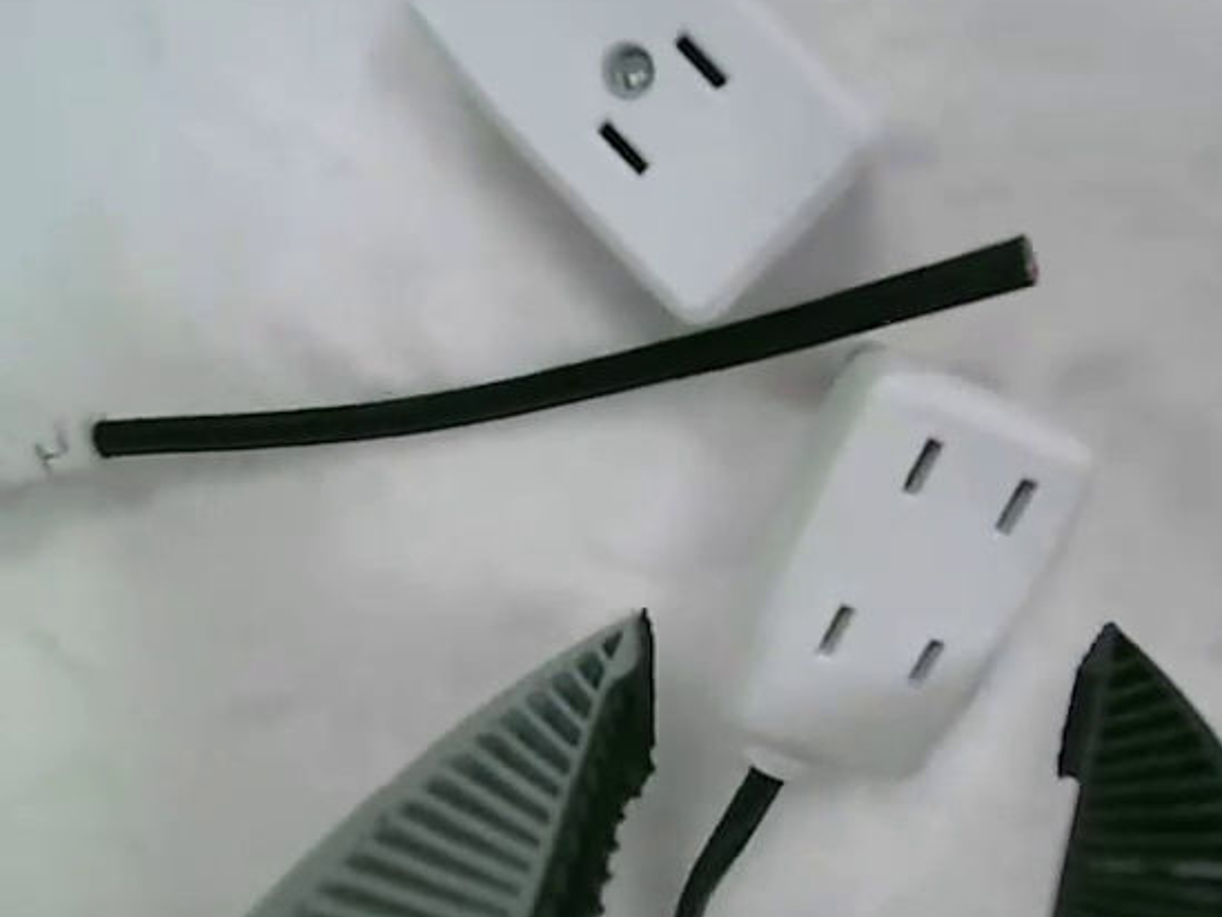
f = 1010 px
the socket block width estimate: 1.2in
